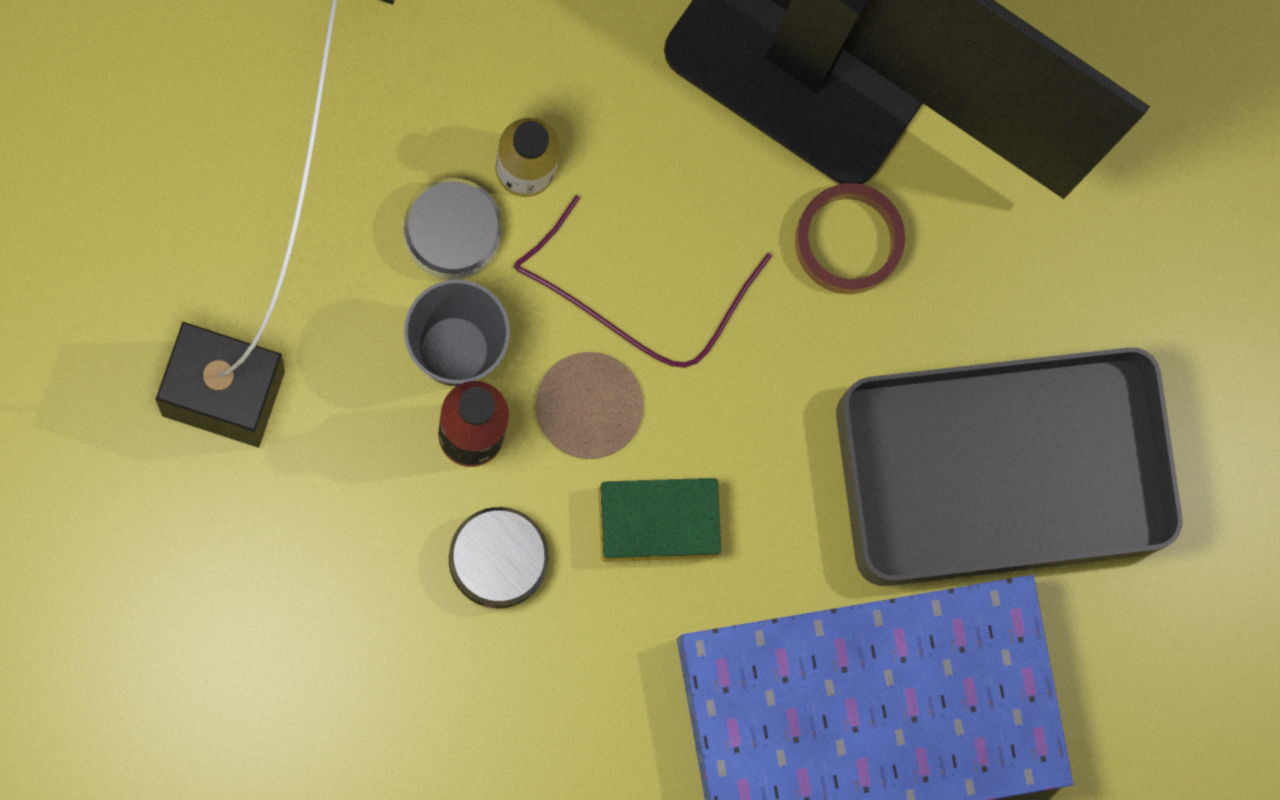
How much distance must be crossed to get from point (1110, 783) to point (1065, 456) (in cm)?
28.6

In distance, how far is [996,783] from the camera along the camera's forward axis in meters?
2.915

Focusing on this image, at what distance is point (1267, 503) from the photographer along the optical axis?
3.022m

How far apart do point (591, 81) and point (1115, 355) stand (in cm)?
51.8

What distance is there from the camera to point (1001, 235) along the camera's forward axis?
119.69 inches

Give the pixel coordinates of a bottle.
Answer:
(527,157)

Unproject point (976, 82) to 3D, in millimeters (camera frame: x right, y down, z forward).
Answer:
(277, -261, 2831)

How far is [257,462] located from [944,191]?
2.129 feet

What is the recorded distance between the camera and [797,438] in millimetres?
2999

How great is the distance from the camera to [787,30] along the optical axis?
2924mm

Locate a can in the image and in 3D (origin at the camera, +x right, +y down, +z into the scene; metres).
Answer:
[452,228], at (-0.162, -0.148, 2.968)

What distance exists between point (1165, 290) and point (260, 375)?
804 millimetres

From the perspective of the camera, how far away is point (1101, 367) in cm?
302.6

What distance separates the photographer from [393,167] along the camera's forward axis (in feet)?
9.868

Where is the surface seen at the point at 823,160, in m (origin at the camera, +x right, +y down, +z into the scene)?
(0.161, -0.211, 3.028)

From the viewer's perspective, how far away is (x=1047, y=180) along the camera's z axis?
9.665 feet
